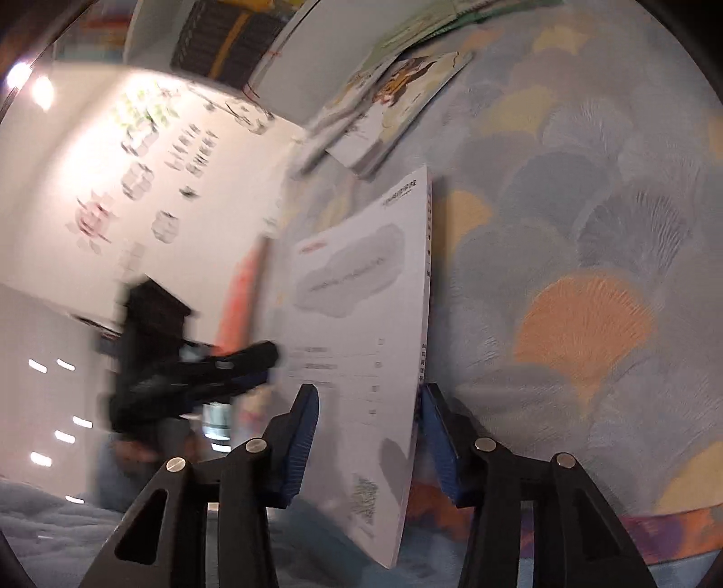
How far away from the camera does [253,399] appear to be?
32.9cm

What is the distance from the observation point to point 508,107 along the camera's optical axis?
119 millimetres

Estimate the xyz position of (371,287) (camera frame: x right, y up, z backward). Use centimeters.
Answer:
(0.4, 2.1, -18.2)

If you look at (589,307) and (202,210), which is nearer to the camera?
(589,307)

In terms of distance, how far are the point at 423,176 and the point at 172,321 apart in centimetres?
25.8

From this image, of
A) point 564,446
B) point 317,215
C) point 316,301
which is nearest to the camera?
point 564,446

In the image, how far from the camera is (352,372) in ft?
0.586

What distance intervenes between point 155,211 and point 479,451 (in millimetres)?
1832

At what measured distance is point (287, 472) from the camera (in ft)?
0.244

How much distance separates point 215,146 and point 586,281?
2.137 m

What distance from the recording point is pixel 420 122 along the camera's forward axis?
0.613ft

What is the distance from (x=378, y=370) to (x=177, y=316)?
0.220m

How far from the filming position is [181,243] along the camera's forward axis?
131.4 centimetres

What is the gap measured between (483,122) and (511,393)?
16.2 centimetres

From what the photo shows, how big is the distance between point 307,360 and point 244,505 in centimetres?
17.7

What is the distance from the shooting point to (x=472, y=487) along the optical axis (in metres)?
0.067

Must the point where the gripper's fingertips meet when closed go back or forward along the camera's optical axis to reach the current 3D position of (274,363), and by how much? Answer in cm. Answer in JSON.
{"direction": "forward", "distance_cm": 5.8}

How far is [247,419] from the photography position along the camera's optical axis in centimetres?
33.6

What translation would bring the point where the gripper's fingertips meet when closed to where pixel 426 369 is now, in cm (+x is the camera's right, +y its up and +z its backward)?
(3.0, 1.1, -0.7)

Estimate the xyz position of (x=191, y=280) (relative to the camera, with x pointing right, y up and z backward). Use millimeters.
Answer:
(-981, 219, -1348)

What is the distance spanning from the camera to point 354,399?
17.0 cm

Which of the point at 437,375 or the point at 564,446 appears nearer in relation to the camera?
the point at 564,446

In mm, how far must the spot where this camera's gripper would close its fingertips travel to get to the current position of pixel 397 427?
27

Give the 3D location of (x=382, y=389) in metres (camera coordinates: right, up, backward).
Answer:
(0.010, -0.040, -0.154)

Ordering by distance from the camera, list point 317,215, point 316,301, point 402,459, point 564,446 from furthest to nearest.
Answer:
point 317,215 > point 316,301 > point 402,459 > point 564,446

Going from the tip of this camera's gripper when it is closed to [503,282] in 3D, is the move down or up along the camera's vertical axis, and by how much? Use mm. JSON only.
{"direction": "up", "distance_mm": 53}

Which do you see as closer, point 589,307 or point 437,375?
point 589,307
